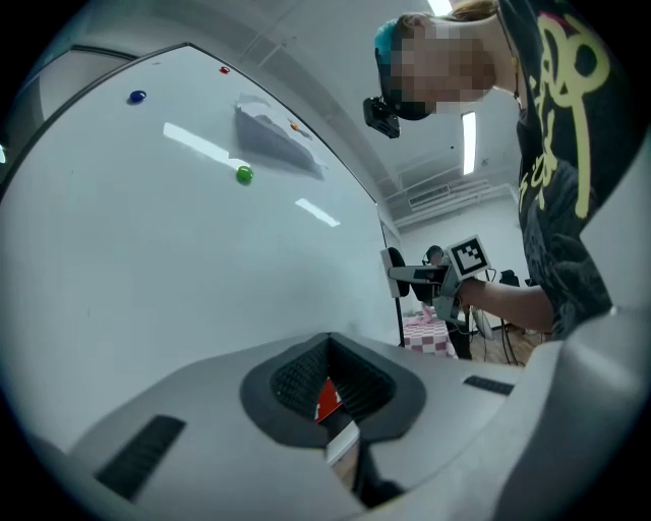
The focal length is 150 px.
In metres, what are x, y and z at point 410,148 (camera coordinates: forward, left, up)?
(2.133, -1.470, 1.992)

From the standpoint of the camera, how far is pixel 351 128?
189.6 cm

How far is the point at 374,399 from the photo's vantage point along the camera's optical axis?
0.059m

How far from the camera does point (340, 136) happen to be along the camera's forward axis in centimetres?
203.0

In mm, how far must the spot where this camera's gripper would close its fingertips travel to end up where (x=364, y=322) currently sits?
372

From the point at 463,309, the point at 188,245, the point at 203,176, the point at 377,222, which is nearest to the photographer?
the point at 188,245

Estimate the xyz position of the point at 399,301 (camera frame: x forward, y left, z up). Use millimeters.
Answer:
(768, -392, -216)

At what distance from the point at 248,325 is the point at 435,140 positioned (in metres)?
3.397

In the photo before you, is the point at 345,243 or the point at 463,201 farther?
the point at 463,201

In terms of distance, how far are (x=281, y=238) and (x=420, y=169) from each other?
138.56 inches

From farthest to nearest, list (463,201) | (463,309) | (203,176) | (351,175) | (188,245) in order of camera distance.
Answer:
(463,201) → (351,175) → (463,309) → (203,176) → (188,245)

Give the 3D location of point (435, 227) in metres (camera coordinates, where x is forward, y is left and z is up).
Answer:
(3.081, -2.532, 0.794)

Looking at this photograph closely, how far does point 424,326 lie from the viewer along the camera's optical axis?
111.2 cm

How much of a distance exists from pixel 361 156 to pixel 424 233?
224.5 cm

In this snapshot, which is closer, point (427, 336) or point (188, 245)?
point (188, 245)

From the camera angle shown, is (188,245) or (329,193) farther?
(329,193)

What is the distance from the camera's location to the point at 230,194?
0.673ft

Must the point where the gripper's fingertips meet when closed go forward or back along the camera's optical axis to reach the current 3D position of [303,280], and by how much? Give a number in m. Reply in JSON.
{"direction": "forward", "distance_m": 0.180}

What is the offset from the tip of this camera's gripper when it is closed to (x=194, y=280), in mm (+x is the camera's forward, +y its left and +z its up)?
(36, 160, 32)

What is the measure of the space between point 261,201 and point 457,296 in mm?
402

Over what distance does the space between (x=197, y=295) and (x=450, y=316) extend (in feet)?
1.312

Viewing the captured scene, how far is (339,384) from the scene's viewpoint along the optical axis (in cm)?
8.6

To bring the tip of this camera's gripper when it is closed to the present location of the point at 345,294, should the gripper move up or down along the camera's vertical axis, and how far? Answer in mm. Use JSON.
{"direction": "down", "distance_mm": 33}

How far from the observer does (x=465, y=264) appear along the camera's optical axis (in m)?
0.213

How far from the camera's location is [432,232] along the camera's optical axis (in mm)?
3115

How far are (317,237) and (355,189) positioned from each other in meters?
0.484

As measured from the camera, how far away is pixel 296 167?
36.5 centimetres
